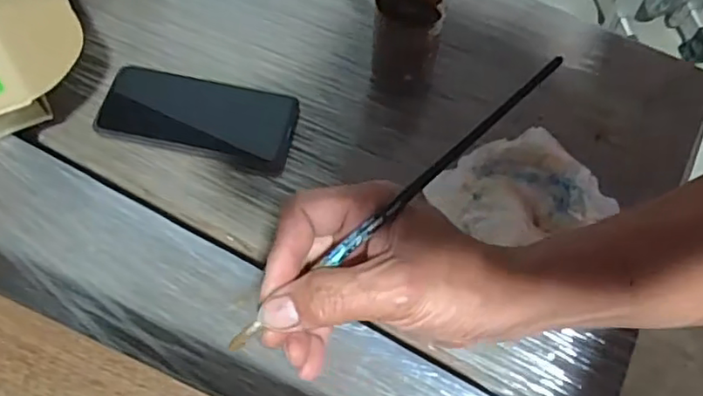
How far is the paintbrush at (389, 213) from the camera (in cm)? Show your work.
Edges: (230, 349), (563, 56)
Actual size across the view ≈ 21.4 cm
Size in pixels = √((563 - 230)² + (349 - 56)²) = 444 px
Focal length ≈ 600 px
Depth = focal length × actual size / size in pixels = 600 × 21.4 / 444 = 28.9 cm
